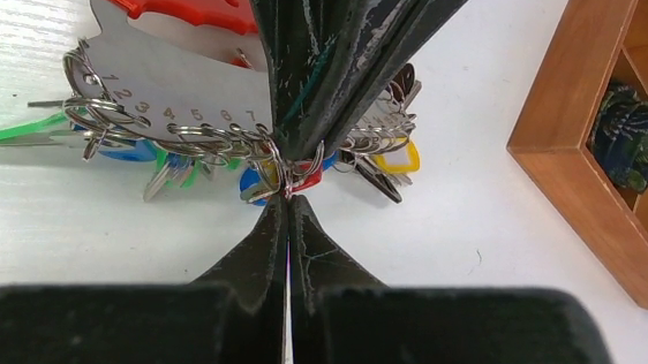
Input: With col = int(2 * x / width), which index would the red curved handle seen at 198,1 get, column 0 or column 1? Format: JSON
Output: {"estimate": "column 0"}
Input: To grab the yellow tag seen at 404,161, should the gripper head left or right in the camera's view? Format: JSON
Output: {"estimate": "right"}
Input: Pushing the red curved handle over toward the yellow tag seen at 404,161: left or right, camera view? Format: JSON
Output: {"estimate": "right"}
